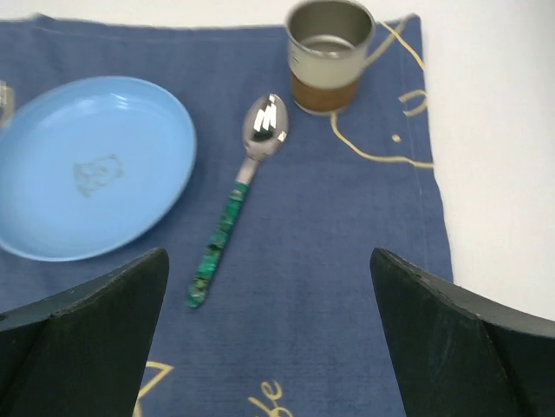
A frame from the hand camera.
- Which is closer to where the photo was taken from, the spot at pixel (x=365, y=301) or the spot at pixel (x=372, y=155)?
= spot at pixel (x=365, y=301)
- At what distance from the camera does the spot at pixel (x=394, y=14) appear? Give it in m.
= 0.416
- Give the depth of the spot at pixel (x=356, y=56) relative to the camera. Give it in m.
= 0.288
